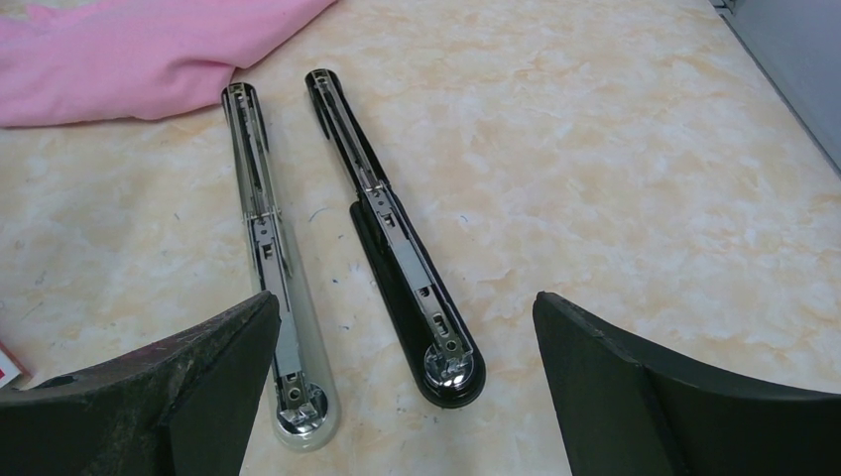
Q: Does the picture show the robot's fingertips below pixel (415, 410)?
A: no
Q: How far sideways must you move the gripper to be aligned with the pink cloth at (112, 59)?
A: left: 247 mm
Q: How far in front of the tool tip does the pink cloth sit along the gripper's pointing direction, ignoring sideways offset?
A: about 256 mm
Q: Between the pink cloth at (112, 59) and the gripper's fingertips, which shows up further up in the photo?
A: the pink cloth at (112, 59)
